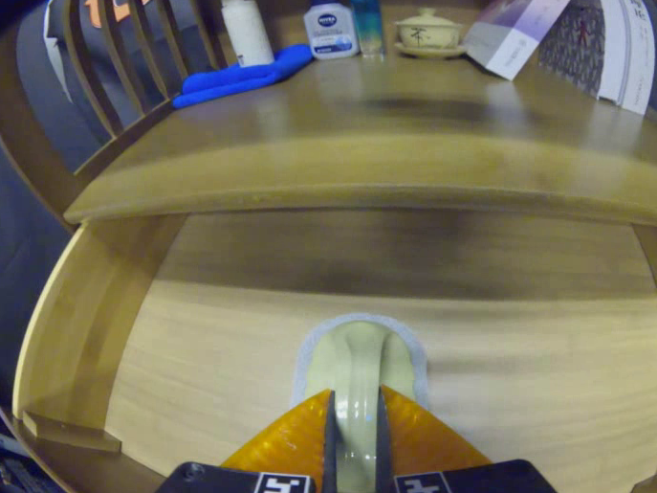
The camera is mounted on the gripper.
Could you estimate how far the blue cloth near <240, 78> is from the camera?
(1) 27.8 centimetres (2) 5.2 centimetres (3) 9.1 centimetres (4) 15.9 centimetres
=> (1)
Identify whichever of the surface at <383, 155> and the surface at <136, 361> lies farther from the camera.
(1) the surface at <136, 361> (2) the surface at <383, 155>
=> (1)
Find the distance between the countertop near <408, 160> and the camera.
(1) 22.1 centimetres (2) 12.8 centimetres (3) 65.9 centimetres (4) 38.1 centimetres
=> (2)
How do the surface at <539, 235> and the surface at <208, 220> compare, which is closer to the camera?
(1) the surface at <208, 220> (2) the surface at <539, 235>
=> (2)
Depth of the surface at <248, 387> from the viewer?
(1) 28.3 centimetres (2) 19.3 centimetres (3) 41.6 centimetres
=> (2)
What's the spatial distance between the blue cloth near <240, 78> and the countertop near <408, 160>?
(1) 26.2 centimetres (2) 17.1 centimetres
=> (1)
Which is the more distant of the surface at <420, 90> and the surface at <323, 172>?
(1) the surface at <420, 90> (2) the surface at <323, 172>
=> (1)
